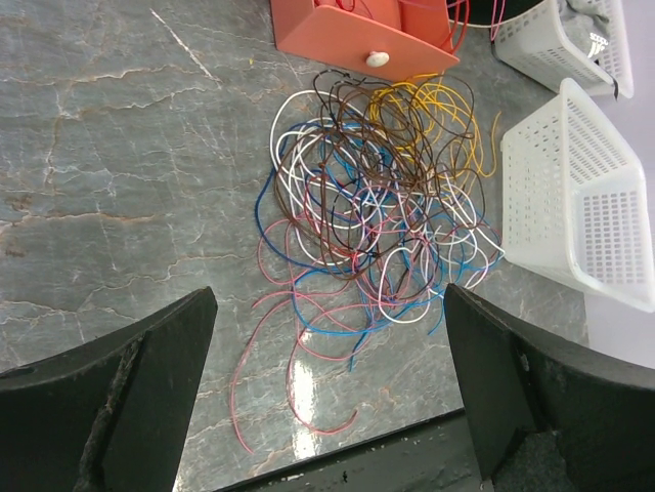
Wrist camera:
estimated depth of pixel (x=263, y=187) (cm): 32.0
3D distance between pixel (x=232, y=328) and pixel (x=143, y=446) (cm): 19.8
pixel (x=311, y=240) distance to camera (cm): 33.5
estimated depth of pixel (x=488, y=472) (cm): 10.8
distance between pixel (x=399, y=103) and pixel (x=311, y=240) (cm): 20.5
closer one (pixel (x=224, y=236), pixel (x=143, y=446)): pixel (x=143, y=446)
